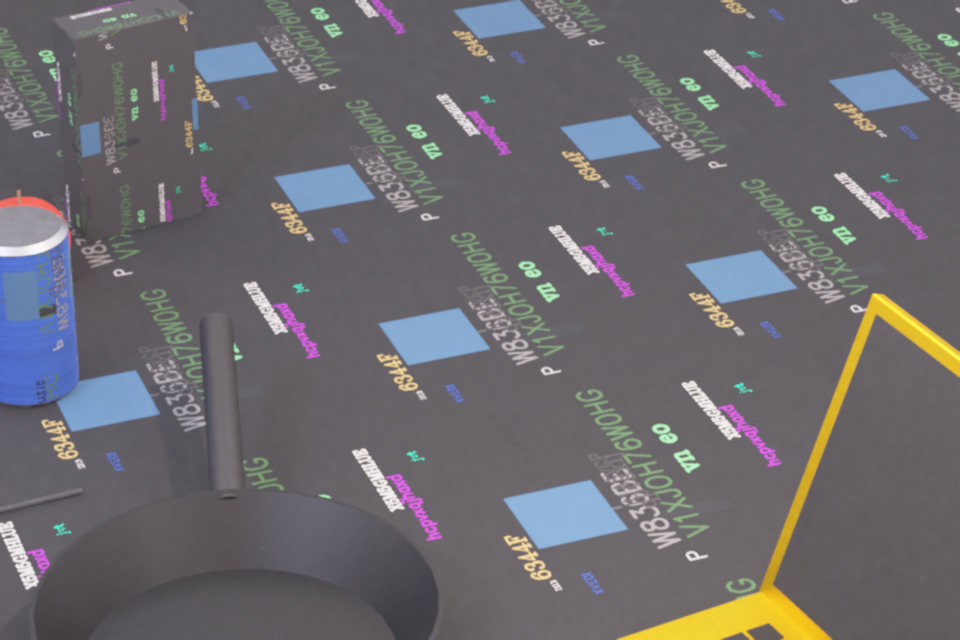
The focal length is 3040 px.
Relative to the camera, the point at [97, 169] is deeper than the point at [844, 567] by 0.43 m.
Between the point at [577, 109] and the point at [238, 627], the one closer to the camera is the point at [238, 627].
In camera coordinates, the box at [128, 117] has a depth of 2.19 m.
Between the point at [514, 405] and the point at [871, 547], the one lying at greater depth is the point at [514, 405].
